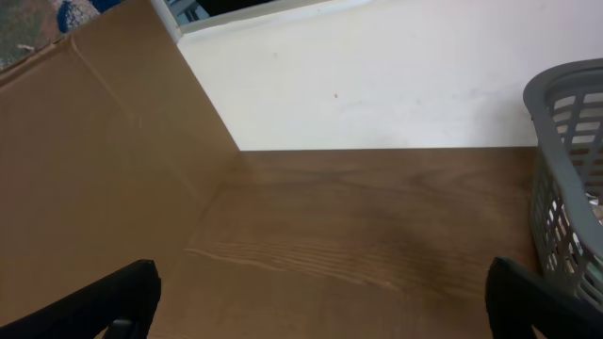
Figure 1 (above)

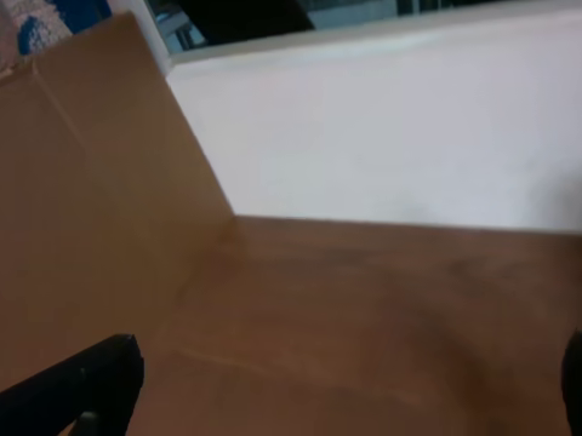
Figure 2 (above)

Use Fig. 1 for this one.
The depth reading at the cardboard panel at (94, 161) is 56 cm.
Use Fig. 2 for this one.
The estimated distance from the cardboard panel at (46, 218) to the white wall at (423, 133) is 58 cm.
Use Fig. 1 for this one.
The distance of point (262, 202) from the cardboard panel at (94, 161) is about 37 cm.
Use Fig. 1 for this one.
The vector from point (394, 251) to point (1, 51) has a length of 71 cm.
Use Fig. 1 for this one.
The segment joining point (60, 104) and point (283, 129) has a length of 47 cm.
